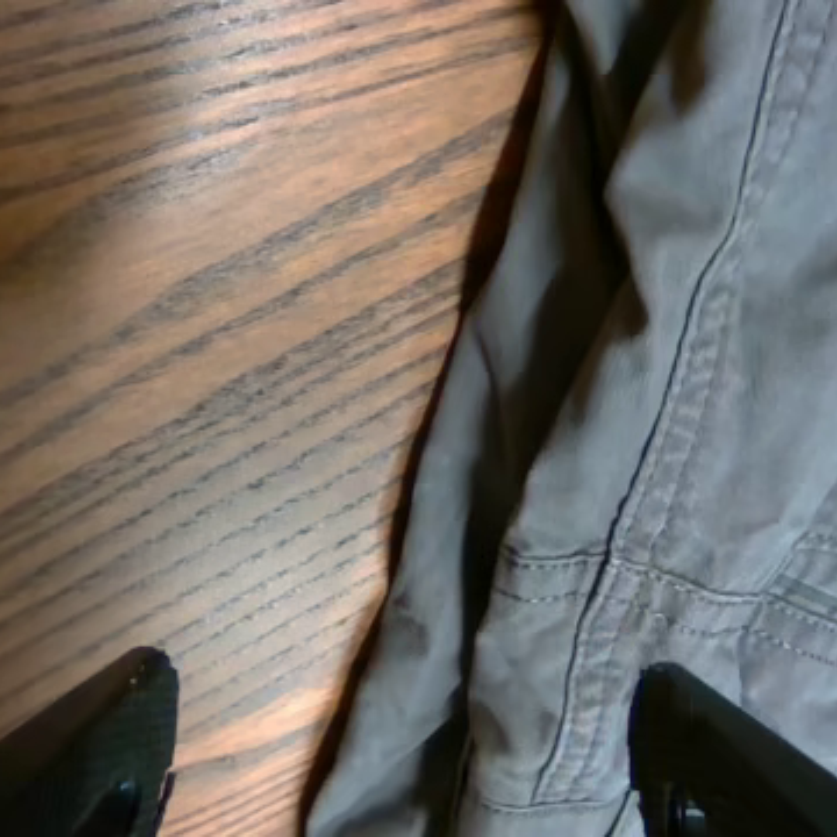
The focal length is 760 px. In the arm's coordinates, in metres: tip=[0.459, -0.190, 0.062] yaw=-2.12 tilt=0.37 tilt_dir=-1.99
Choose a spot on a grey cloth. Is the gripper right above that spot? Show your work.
Grey cloth: pixel (787, 475)
Where the gripper would land: (284, 463)
Offset right in the picture ~ 0.090 m
Offset up in the picture ~ 0.001 m
Picture right, in the arm's axes = (cos(yaw), sin(yaw)) = (cos(-2.12), sin(-2.12)) = (-0.522, -0.853)
Picture up, in the arm's axes = (-sin(yaw), cos(yaw)) = (0.853, -0.522)
Move = offset right * picture right + offset up * picture up = 0.090 * (-0.522, -0.853) + 0.001 * (0.853, -0.522) = (-0.046, -0.077) m
Target = tip + move = (0.459, -0.190) + (-0.046, -0.077) = (0.413, -0.267) m
Distance to move = sqrt((-0.046)**2 + (-0.077)**2) = 0.090 m
Lined up (within 0.02 m)? 0.090 >= 0.02, so no
